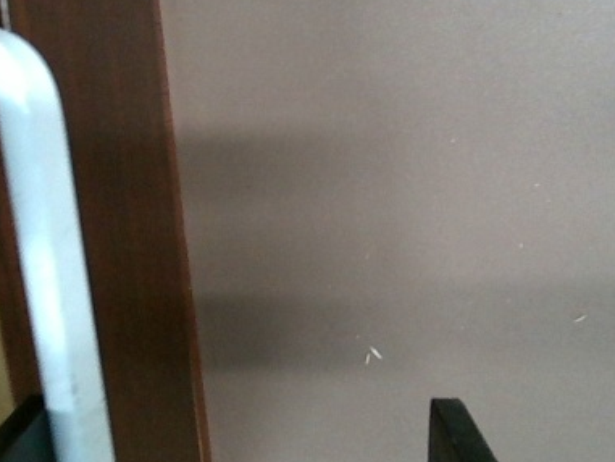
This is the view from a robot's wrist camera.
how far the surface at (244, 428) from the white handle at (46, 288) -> 0.218 m
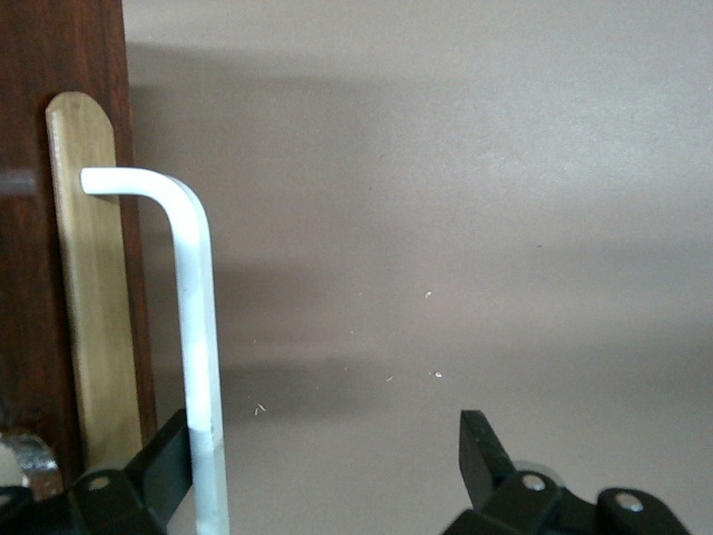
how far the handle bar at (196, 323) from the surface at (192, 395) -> 0.023 m
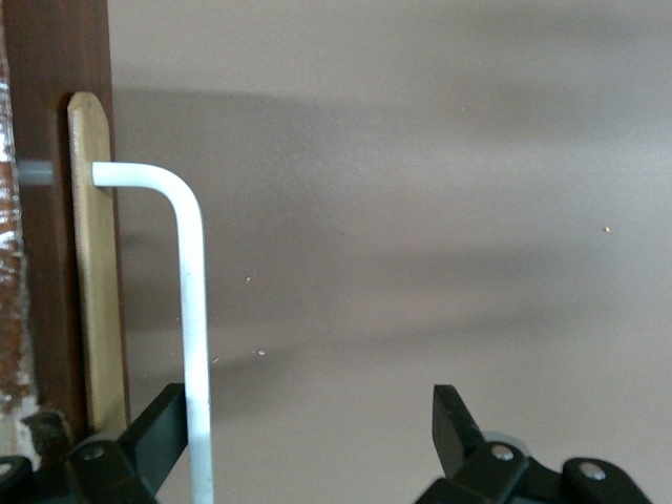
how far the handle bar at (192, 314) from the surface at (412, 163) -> 0.239 m
